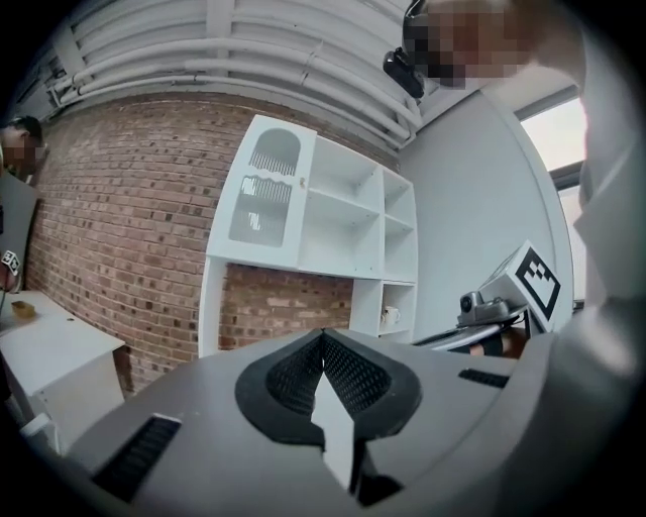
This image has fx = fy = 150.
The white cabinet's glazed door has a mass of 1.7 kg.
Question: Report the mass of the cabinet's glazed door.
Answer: The glazed door has a mass of 1.7 kg.

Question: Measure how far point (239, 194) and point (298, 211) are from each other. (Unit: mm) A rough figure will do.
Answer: Just about 213 mm.

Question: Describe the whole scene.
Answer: A dark gripper is in the foreground of a wide, fisheye view of a room with a brick wall and white pipes along the ceiling. A white cabinet with open shelves and a glazed door stands against the wall, with a white desk-like surface to the left. A person leans in at the upper right, near a cube with a black-and-white marker, and another person is partly visible at the far left.

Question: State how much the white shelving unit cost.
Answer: I can't tell what the shelving unit cost from this photo.

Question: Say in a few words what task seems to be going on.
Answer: Possibly setting up or demonstrating a gripper

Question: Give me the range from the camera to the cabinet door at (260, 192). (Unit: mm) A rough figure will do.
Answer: About 494 mm from the camera.

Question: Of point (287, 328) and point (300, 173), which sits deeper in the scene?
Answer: The more distant is point (287, 328).

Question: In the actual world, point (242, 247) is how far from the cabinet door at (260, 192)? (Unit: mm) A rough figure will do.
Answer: About 207 mm.

